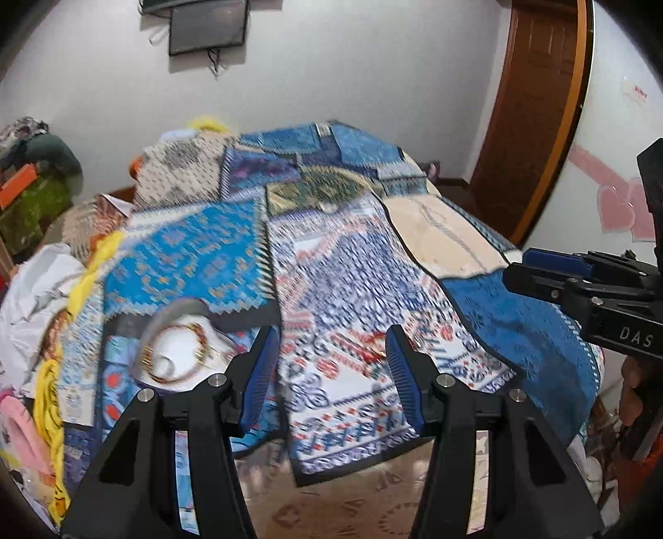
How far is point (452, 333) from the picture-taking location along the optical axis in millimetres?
201

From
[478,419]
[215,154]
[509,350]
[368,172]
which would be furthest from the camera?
[368,172]

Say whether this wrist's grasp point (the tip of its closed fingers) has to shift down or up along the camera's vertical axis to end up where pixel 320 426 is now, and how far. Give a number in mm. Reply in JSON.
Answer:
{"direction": "down", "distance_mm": 65}

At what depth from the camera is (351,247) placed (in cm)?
26.5

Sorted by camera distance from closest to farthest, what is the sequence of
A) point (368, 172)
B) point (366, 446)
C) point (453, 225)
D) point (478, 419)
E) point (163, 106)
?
point (478, 419), point (366, 446), point (453, 225), point (368, 172), point (163, 106)

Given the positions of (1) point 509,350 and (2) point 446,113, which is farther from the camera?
(2) point 446,113

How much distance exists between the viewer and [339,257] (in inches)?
10.29

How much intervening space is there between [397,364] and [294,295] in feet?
0.569

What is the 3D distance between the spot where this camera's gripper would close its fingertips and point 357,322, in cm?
7.3

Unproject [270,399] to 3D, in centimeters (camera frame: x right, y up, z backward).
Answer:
(-4.3, -9.1, -15.6)

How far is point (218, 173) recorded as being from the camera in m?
0.535

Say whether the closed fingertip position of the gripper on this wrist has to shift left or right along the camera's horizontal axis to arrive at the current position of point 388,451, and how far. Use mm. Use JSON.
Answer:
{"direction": "right", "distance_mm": 33}

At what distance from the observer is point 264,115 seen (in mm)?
1214

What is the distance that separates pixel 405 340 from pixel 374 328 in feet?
0.315

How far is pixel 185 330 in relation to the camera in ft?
0.643

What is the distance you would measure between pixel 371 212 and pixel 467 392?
272 mm

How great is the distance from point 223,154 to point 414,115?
1487 mm

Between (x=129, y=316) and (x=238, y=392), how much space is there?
22.5 centimetres

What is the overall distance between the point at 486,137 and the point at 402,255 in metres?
2.134

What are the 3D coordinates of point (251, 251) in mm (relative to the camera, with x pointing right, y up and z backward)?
(-97, 20, -295)

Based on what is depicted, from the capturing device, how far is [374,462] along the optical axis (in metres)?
0.114

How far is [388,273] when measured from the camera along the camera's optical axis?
245 millimetres

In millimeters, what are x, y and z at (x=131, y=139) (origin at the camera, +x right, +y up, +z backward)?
(-1128, 717, -961)

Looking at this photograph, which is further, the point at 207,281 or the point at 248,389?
the point at 207,281

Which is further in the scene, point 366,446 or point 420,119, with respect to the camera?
point 420,119

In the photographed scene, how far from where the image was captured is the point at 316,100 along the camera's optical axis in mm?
1248

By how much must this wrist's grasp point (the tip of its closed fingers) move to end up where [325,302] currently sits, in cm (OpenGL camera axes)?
(-0.6, 0.5, -8.3)
